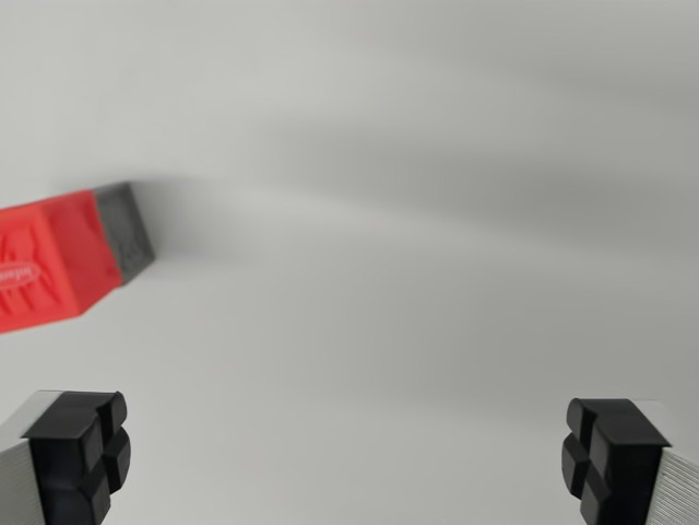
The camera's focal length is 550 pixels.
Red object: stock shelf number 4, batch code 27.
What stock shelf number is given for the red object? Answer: The red object's stock shelf number is 4.
Find the depth of the point at <127, 223>. (in inches) Leave out the unit. Answer: 13.2
From the point at <127, 223>, how far is pixel <630, 198> in inches? Leave out the unit. Answer: 12.4
Looking at this photo, is pixel <91, 88> farther from the camera than the red block at <55, 268>? Answer: Yes.
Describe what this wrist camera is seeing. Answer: A red object with a dark grey end lies on a plain, pale grey surface, partly cut off by the left edge of the view. Two black gripper fingers show at the lower left and lower right, with empty surface between them. Soft shadows stretch across the surface.
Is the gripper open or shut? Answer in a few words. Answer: Open, fingers wide apart
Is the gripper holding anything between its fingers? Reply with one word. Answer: No
